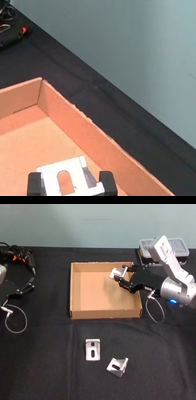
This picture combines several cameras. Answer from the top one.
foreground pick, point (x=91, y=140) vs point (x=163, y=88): point (x=91, y=140)
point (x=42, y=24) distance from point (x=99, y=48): 28 cm
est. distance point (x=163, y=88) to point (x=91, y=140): 45 cm
